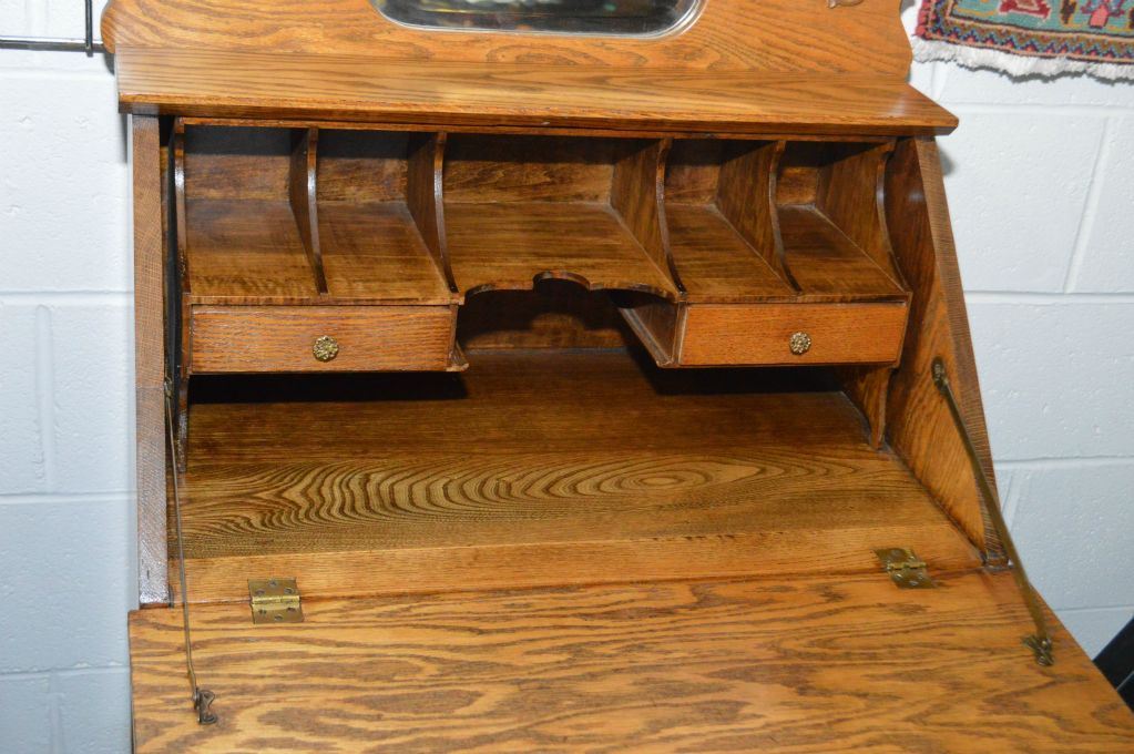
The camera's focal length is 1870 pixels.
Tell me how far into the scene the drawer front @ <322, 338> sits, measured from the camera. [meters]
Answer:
Roughly 1.812 meters.
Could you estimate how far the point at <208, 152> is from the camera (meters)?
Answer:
Roughly 1.999 meters.
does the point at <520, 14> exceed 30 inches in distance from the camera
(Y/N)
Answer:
Y.
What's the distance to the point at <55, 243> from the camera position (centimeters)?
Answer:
Roughly 216.8 centimeters.
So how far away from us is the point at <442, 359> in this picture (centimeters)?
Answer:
Roughly 185.8 centimeters.
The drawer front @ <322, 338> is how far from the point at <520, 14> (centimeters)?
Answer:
Roughly 44.0 centimeters.
